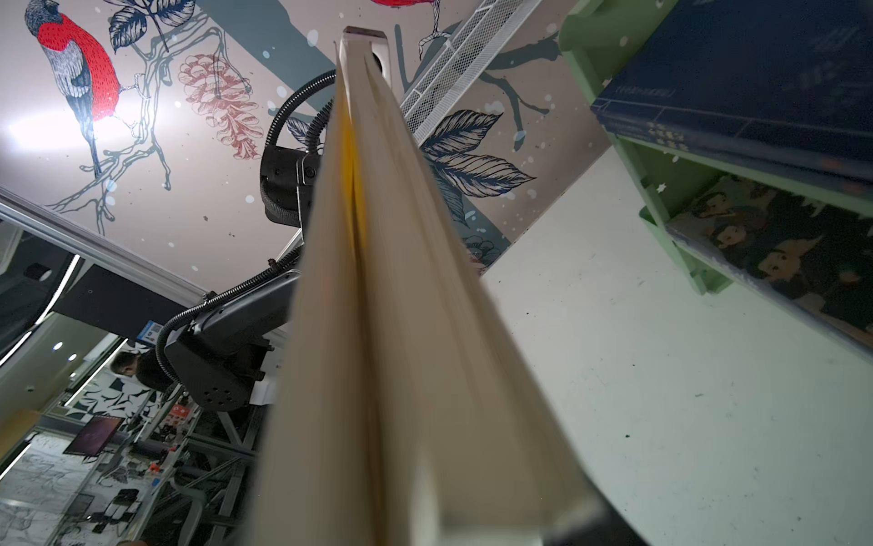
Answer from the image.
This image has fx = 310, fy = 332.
the navy book @ column 747, row 82 sideways correction - 15.6 cm to the right.
Image-frame vertical shift to point the fingers at the navy book @ column 747, row 82 - Up.
the navy book @ column 747, row 82 ahead of fingertips along the gripper's axis - 11.0 cm.
